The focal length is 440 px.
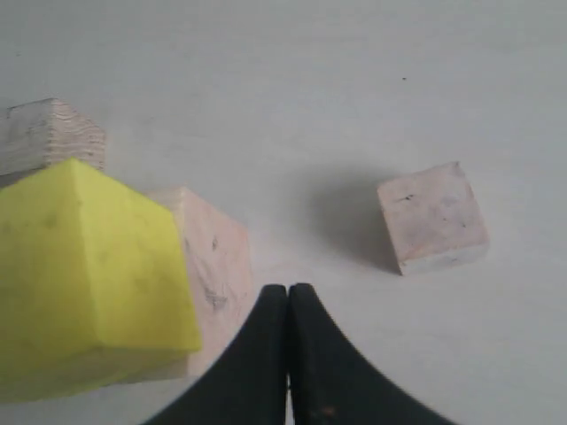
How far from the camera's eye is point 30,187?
144 mm

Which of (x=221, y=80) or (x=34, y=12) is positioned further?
(x=34, y=12)

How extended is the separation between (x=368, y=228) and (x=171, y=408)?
191 millimetres

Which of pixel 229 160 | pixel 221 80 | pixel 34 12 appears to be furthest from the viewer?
pixel 34 12

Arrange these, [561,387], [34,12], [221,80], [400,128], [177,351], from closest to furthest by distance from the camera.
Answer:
[177,351]
[561,387]
[400,128]
[221,80]
[34,12]

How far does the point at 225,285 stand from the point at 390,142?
126 mm

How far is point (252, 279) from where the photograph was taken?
25.5 centimetres

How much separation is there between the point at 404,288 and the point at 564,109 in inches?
5.04

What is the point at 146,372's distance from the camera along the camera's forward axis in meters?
0.17

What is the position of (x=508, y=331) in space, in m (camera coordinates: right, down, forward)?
(0.107, 0.064, 0.208)

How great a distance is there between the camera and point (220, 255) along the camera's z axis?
0.22 m

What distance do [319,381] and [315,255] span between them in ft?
0.58

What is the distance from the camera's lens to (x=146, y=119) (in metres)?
0.32

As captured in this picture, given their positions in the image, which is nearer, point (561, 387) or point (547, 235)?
point (561, 387)

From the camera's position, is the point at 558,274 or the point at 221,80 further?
the point at 221,80

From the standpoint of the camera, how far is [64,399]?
0.27 m

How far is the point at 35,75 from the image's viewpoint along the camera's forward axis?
14.68 inches

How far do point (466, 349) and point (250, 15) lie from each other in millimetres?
260

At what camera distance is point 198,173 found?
29.2 cm

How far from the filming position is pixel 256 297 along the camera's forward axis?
251 mm

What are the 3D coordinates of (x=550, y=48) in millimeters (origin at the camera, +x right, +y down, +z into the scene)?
(151, -83, 248)

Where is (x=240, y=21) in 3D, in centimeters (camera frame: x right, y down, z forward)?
(-3.1, -12.8, 32.4)

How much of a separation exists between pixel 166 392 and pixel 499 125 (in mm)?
239
